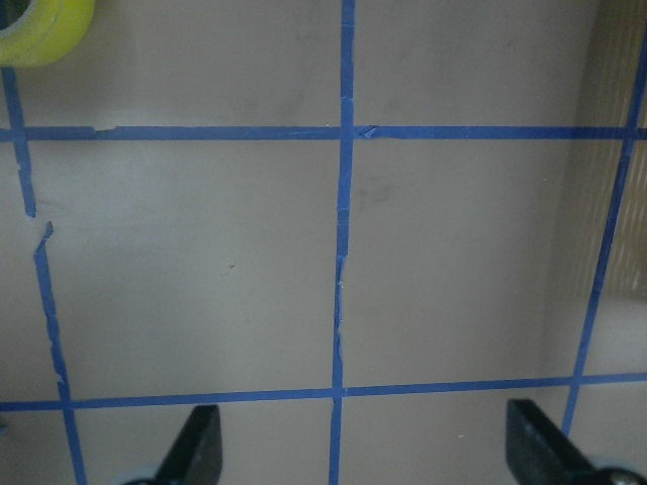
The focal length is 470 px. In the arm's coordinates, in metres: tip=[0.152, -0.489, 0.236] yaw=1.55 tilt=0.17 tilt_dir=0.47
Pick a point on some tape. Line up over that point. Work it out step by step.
Tape: pixel (48, 29)
Where the gripper would land: (317, 240)
Gap right in the picture ≈ -0.165 m
Gap up in the picture ≈ 0.156 m
Picture right, in the arm's axes = (cos(yaw), sin(yaw)) = (cos(1.55), sin(1.55)) = (0.021, 1.000)
Picture up, in the arm's axes = (-sin(yaw), cos(yaw)) = (-1.000, 0.021)
Move = gap right × picture right + gap up × picture up = -0.165 × (0.021, 1.000) + 0.156 × (-1.000, 0.021) = (-0.159, -0.162) m
New position = tip + move = (0.152, -0.489) + (-0.159, -0.162) = (-0.007, -0.651) m
Distance to move = √((-0.159)² + (-0.162)²) = 0.227 m
Lined up before moving (within 0.02 m)? 0.227 ≥ 0.02, so no
